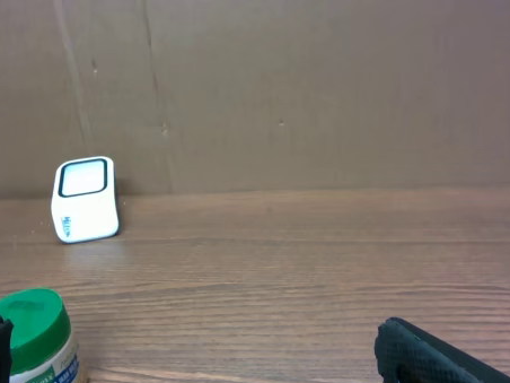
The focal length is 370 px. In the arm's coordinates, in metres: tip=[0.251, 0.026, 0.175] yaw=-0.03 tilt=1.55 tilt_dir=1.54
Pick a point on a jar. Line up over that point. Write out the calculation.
Jar: at (46, 380)
Going straight down, the gripper lands: below the image
Offset right in the image ≈ -0.125 m
Offset up in the image ≈ 0.106 m
Image right, in the arm's axes = (cos(yaw), sin(yaw)) = (cos(-0.03), sin(-0.03)) = (1.000, -0.030)
Image up, in the arm's axes = (-sin(yaw), cos(yaw)) = (0.030, 1.000)
Move = offset right × image right + offset up × image up = -0.125 × (1.000, -0.030) + 0.106 × (0.030, 1.000) = (-0.122, 0.110) m
Target = tip + move = (0.251, 0.026) + (-0.122, 0.110) = (0.129, 0.136) m
Distance to move = √((-0.122)² + 0.110²) = 0.164 m
Lined up before moving (within 0.02 m)? 0.164 ≥ 0.02, so no
